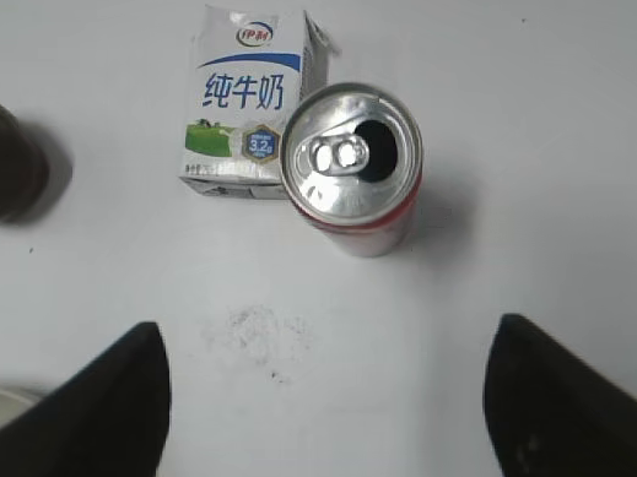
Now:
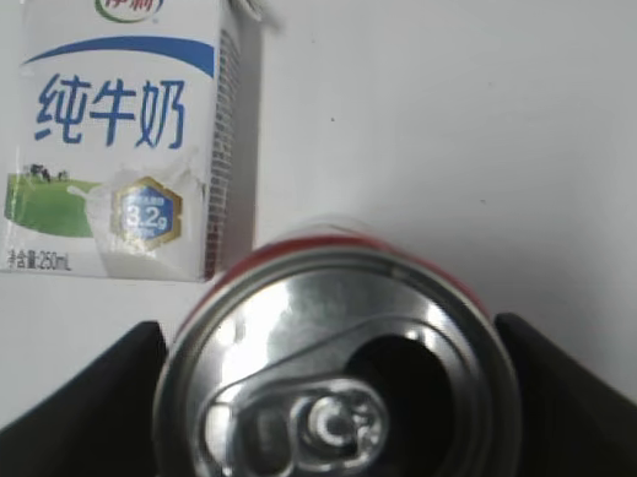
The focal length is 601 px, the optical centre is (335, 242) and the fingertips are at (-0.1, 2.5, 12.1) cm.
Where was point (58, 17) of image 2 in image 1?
[217, 44]
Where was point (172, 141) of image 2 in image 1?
[276, 105]
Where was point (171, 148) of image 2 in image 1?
[275, 109]
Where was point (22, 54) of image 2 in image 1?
[197, 63]
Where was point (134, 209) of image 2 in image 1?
[254, 141]
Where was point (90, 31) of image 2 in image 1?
[233, 51]
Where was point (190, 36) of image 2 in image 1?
[287, 51]
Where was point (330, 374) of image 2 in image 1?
[346, 133]
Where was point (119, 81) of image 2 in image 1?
[248, 76]
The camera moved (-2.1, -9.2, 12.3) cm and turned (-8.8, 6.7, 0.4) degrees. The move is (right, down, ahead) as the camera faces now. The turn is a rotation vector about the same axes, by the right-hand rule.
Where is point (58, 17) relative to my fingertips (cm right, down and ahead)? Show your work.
In image 1: (217, 44)
Lens distortion: small
With the camera's turn undone = (217, 44) rotated by (8.8, -6.7, -0.4) degrees = (129, -72)
Disparity in y = -72 - 17 = -89 px
Pixels from centre = -72 - 242 = -314 px
Depth = (focal length · move down - pixels from centre · move ahead) / disparity = (601 · (-9.2) - (-314) · 12.3) / (-89) = (-5529.2 - (-3862.2)) / (-89) = -1667 / (-89) = 18.7 cm
Right of the camera = (x - centre x) · depth / focal length = (58 - 335) · 18.7 / 601 = -8.6 cm
Down from the camera = (y - centre y) · depth / focal length = (17 - 242) · 18.7 / 601 = -7.0 cm
Offset = (right, down, depth) - fingertips = (-8.6, -7.0, 18.7) - (-0.1, 2.5, 12.1) = (-8.5, -9.5, 6.6) cm
Would closing now pinch that exact spot? no
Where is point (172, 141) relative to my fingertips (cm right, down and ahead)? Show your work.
In image 1: (276, 105)
Lens distortion: small
With the camera's turn undone = (276, 105) rotated by (8.8, -6.7, -0.4) degrees = (198, 0)
Disparity in y = 0 - 141 = -141 px
Pixels from centre = 0 - 242 = -242 px
Depth = (focal length · move down - pixels from centre · move ahead) / disparity = (601 · (-9.2) - (-242) · 12.3) / (-141) = (-5529.2 - (-2976.6)) / (-141) = -2552.6 / (-141) = 18.1 cm
Right of the camera = (x - centre x) · depth / focal length = (172 - 335) · 18.1 / 601 = -4.9 cm
Down from the camera = (y - centre y) · depth / focal length = (141 - 242) · 18.1 / 601 = -3.0 cm
Offset = (right, down, depth) - fingertips = (-4.9, -3.0, 18.1) - (-0.1, 2.5, 12.1) = (-4.8, -5.5, 6.0) cm
Would closing now pinch that exact spot? no
